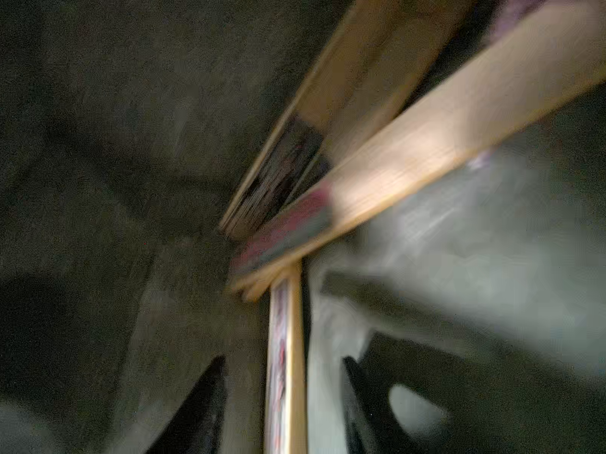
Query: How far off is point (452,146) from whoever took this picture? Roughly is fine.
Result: The distance from the camera to point (452,146) is 8 centimetres.
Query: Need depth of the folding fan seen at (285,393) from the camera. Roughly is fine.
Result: The camera sees the folding fan seen at (285,393) at a depth of 13 centimetres.
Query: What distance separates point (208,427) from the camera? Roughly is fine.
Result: From the viewpoint of this photo, point (208,427) is 7 centimetres away.
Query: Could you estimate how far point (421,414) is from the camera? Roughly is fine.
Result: In camera coordinates, point (421,414) has a depth of 8 centimetres.
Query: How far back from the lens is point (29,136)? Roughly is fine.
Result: Measured from the camera, point (29,136) is 15 centimetres away.
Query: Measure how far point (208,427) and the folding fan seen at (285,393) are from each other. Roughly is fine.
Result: From point (208,427) to the folding fan seen at (285,393) it is 7 centimetres.
